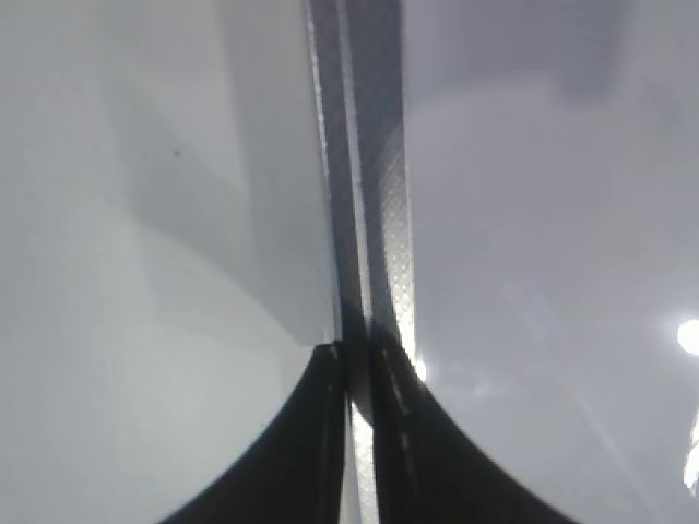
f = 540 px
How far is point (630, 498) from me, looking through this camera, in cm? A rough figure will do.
Approximately 15 centimetres.
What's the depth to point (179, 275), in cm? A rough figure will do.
Approximately 12 centimetres.
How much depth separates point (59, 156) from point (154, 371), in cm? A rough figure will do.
Approximately 2 centimetres.
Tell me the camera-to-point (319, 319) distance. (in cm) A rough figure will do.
Approximately 12 centimetres.
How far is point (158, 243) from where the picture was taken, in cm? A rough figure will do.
Approximately 11 centimetres.
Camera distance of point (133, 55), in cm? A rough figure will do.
Approximately 10 centimetres.
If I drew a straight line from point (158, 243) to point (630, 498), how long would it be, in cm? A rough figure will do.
Approximately 14 centimetres.
